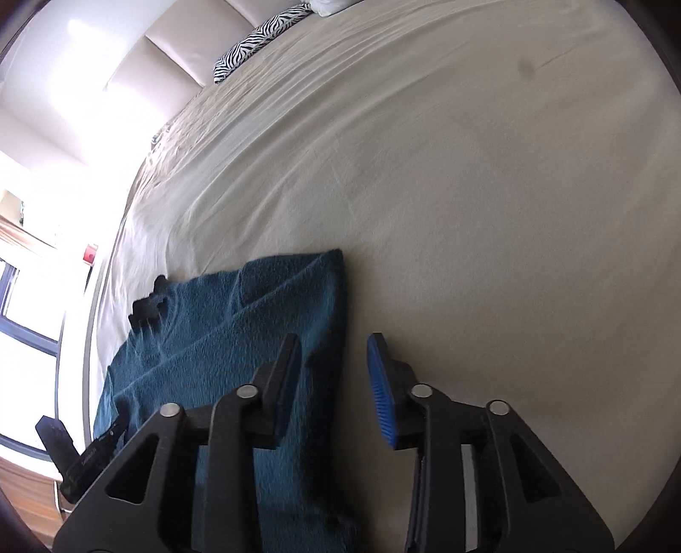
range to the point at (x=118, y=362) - 28.7 cm.
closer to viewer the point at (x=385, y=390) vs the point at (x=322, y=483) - The point at (x=385, y=390).
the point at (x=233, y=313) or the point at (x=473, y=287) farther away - The point at (x=233, y=313).
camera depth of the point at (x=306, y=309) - 15.0 cm.
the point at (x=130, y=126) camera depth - 119.7 cm.
